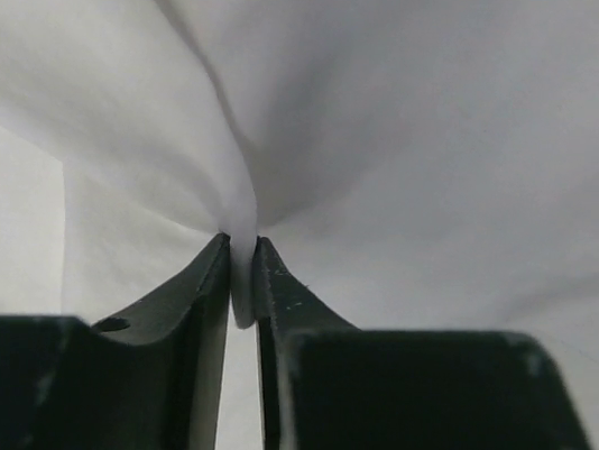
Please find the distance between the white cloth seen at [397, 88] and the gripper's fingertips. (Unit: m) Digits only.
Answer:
0.071
